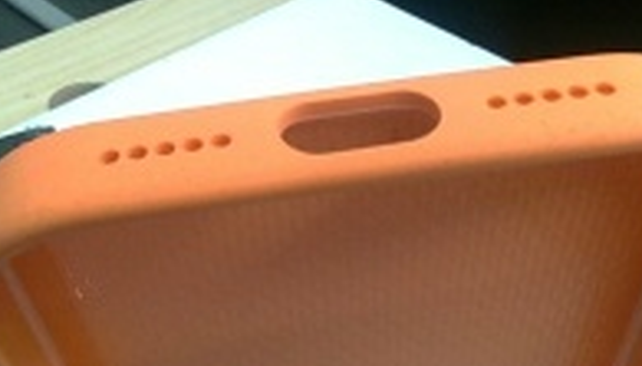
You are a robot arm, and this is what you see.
Q: I want to know how far the case at pixel <370, 288> is from the camera. Answer in inches. Number only.
A: 3.1
Q: what is distance of the point at <485, 262> to the camera
Answer in inches. Number only.
A: 3.1
Q: How far away does the point at <439, 166> sit from the point where this was shot (inches)? Number only.
A: 2.4
